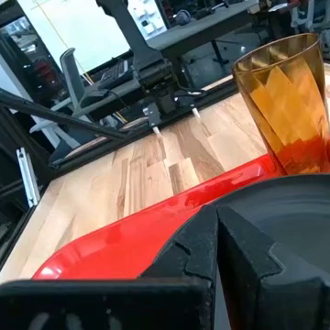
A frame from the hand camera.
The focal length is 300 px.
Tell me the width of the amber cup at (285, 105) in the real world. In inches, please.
Roughly 3.0 inches.

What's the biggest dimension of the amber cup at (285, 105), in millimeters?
About 149 millimeters.

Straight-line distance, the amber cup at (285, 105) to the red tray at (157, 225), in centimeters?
Roughly 22.9 centimeters.

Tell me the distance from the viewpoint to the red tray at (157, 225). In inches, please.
I'd say 16.2 inches.

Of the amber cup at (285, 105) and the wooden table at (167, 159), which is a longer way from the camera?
The wooden table is deeper.

